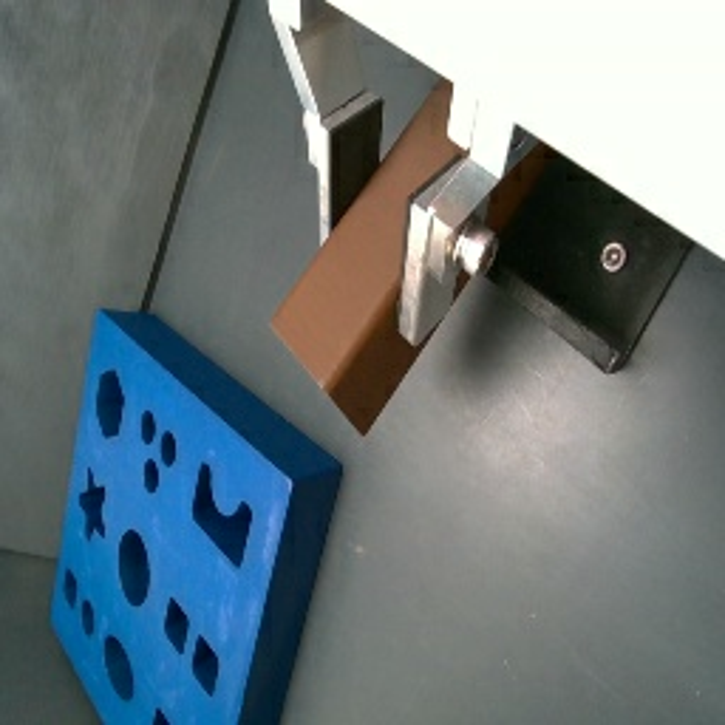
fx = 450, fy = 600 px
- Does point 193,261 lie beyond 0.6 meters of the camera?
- No
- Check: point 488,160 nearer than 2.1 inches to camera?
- No
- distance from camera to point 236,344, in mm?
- 341 millimeters from the camera.
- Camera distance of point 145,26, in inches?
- Approximately 13.0 inches.
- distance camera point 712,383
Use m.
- The camera is 0.183 meters from point 712,383.
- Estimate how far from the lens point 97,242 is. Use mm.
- Around 374 millimeters.
